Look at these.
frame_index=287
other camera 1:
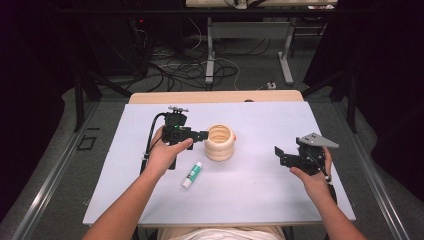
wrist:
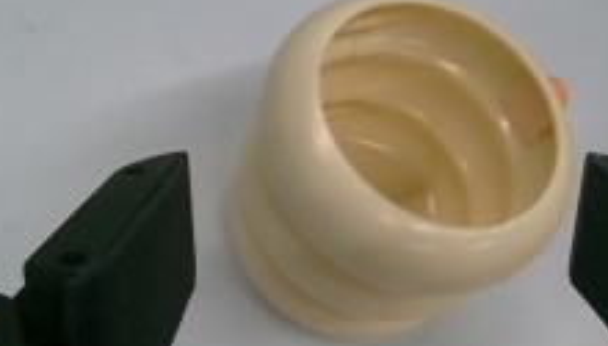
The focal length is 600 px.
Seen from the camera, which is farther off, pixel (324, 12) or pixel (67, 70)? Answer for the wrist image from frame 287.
pixel (67, 70)
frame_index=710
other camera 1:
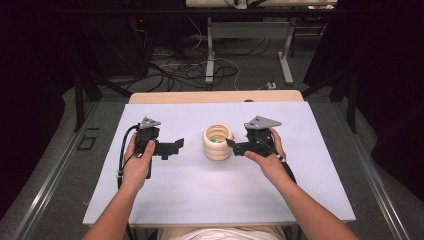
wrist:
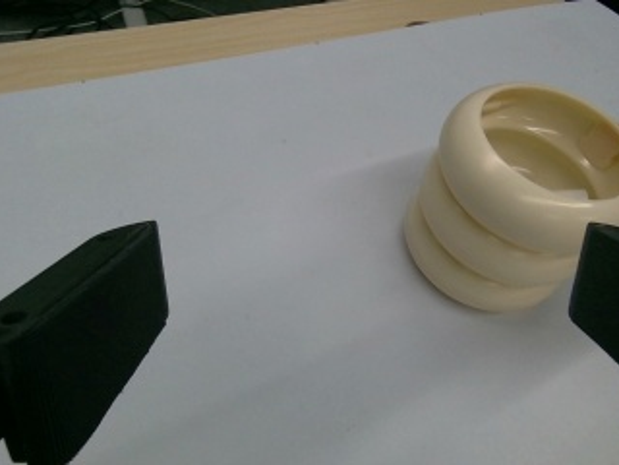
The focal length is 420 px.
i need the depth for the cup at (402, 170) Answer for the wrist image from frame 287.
10.2 inches
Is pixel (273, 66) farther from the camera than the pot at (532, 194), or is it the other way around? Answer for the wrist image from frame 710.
pixel (273, 66)
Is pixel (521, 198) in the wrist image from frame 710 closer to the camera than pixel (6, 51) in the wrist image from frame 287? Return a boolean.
true
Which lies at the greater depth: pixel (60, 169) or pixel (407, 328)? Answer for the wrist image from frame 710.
pixel (60, 169)
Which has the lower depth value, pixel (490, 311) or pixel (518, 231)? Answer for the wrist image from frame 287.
pixel (518, 231)
